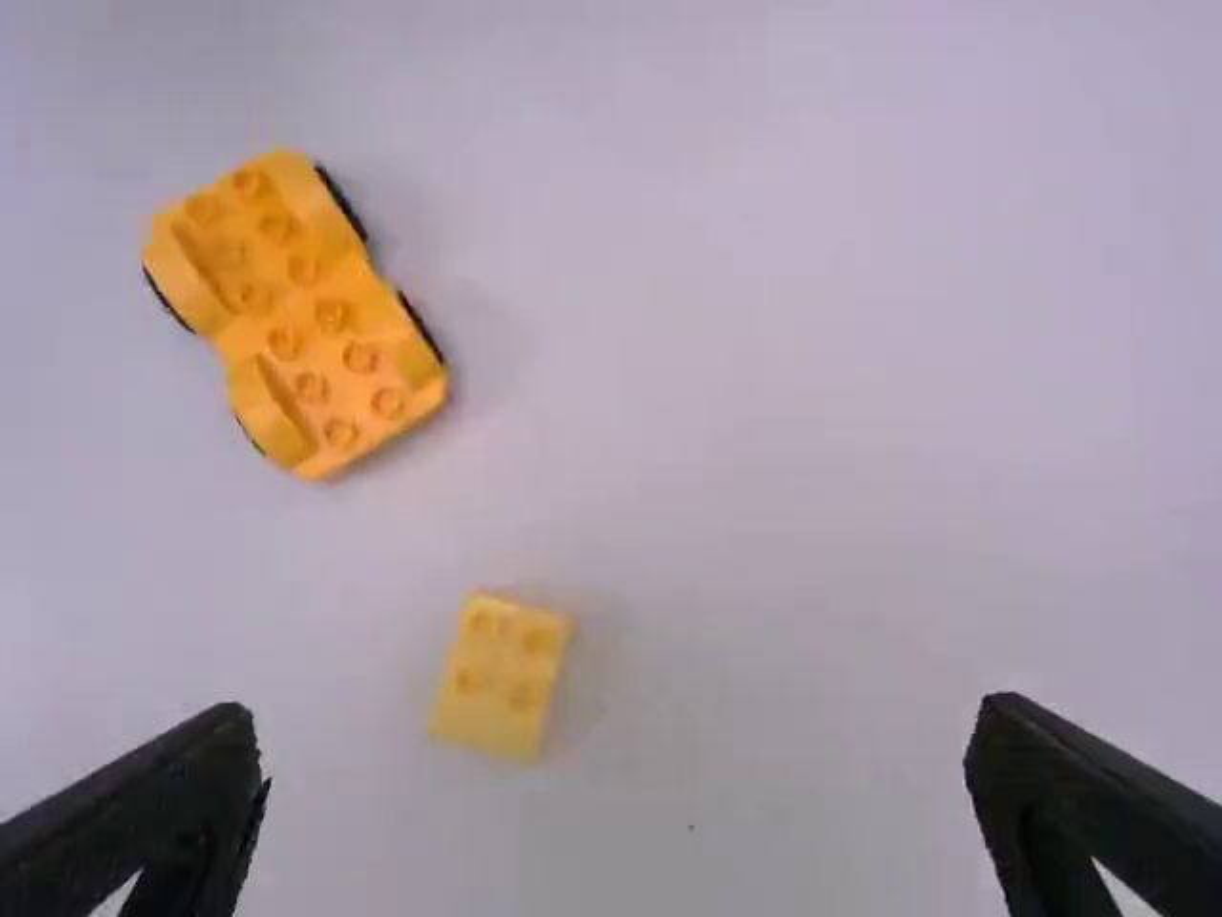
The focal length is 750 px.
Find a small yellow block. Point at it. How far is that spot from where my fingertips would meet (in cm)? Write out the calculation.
Where the fingertips would meet: pixel (618, 741), depth ~ 9.5 cm
Small yellow block: pixel (506, 658), depth ~ 21.5 cm
Ahead = object depth - fingertip depth = 21.5 - 9.5 = 12.0 cm
Right of the fingertips ~ -3.1 cm
Down from the fingertips ~ 2.0 cm
Straight-line distance = sqrt(ahead**2 + right**2 + down**2) = sqrt(12.0**2 + (-3.1)**2 + 2.0**2) = 12.6 cm
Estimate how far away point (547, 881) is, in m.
0.227
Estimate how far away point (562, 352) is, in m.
0.246
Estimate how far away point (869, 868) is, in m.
0.233
